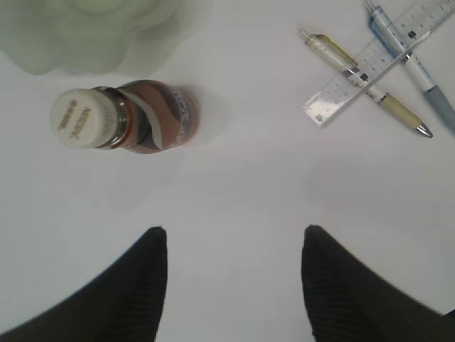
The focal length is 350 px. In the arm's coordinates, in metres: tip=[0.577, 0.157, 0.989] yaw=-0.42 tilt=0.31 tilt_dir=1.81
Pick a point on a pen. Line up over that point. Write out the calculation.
Pen: pixel (325, 49)
Spot straight below the gripper: (275, 164)
Gap right in the picture ≈ 0.042 m
Gap up in the picture ≈ 0.103 m
Picture right, in the arm's axes = (cos(yaw), sin(yaw)) = (cos(-0.42), sin(-0.42)) = (0.913, -0.408)
Picture up, in the arm's axes = (-sin(yaw), cos(yaw)) = (0.408, 0.913)
Move = gap right × picture right + gap up × picture up = 0.042 × (0.913, -0.408) + 0.103 × (0.408, 0.913) = (0.080, 0.077) m
New position = tip + move = (0.577, 0.157) + (0.080, 0.077) = (0.657, 0.234) m
Length of the move = √(0.080² + 0.077²) = 0.111 m
Already lined up (within 0.02 m)? 0.111 ≥ 0.02, so no
